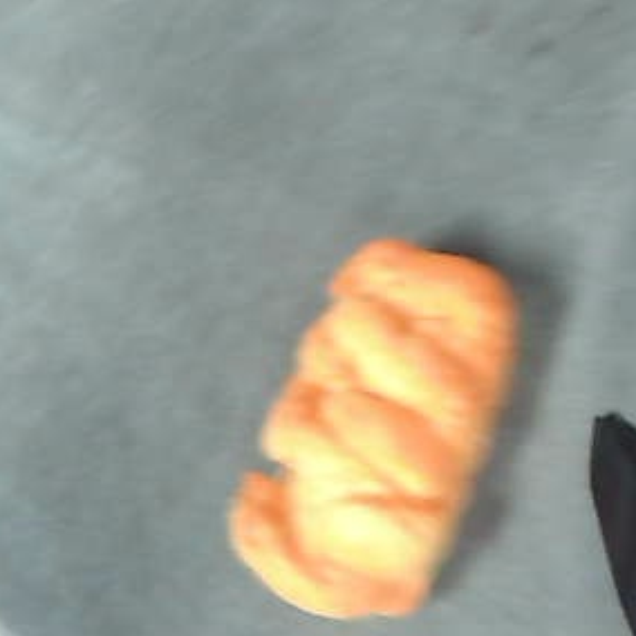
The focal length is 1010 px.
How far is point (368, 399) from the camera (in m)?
0.280
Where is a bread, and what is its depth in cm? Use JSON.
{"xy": [386, 422], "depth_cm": 27.6}
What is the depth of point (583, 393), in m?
0.294
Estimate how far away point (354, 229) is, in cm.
34.0
